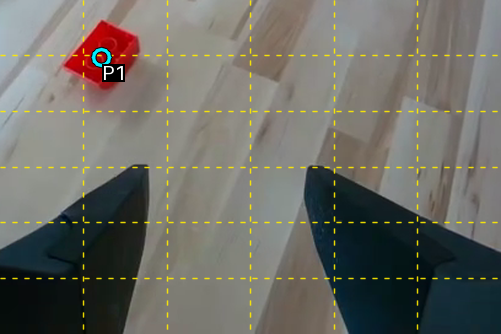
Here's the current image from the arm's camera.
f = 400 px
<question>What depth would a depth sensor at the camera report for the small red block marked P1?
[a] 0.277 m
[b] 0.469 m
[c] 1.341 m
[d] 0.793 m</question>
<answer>[a] 0.277 m</answer>
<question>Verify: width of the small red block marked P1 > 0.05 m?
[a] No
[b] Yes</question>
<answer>[a] No</answer>
